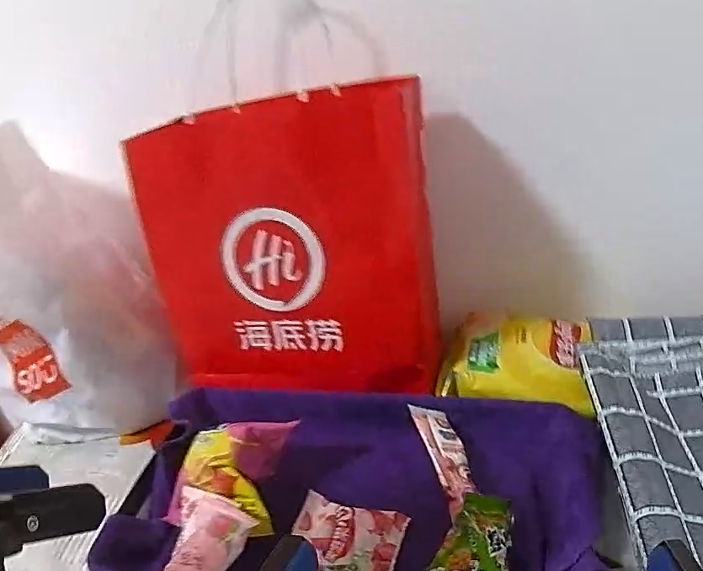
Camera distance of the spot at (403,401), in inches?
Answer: 15.8 inches.
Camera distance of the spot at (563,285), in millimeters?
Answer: 465 millimeters.
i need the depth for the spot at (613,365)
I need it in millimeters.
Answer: 358 millimeters.
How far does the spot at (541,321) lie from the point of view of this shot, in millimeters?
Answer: 452 millimeters.
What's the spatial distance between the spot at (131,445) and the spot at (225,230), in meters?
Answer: 0.234 meters.
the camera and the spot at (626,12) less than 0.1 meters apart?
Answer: No.
